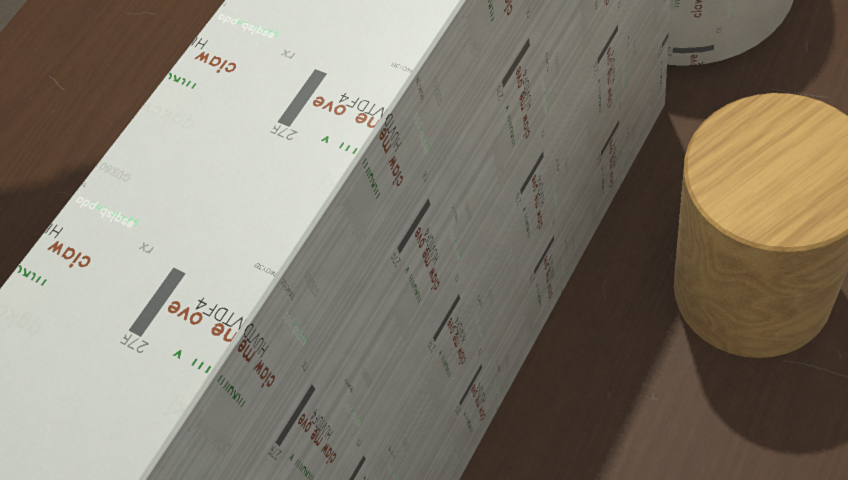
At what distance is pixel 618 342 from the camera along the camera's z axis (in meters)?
0.37

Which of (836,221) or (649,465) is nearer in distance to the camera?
(836,221)

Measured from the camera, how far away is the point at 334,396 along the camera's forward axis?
9.28 inches

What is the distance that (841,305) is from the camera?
365 mm

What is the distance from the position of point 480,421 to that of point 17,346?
18.9 centimetres

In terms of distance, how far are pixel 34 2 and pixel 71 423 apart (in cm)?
37.6

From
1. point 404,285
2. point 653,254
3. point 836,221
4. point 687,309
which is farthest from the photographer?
point 653,254

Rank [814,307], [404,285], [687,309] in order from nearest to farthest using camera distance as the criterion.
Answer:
1. [404,285]
2. [814,307]
3. [687,309]

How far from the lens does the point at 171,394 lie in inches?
7.26

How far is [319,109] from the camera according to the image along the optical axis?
210mm

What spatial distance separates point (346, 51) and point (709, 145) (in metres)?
0.14

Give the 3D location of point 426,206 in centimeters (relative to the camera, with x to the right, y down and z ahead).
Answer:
(0.1, -0.8, 24.1)

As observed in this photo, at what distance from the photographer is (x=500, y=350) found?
341mm

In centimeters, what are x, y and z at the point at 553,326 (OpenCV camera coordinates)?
(4.7, 3.1, 37.9)

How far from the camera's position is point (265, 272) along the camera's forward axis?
19.3 cm

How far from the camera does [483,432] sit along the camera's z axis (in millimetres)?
361

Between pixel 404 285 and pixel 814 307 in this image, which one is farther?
pixel 814 307

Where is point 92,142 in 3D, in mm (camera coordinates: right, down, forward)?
(-146, -43, 458)

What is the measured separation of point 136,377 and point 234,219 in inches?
1.38

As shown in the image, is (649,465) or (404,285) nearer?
(404,285)

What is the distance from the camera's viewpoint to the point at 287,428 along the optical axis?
0.22 m

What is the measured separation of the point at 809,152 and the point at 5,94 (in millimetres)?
355

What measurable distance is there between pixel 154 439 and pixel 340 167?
6.1 cm
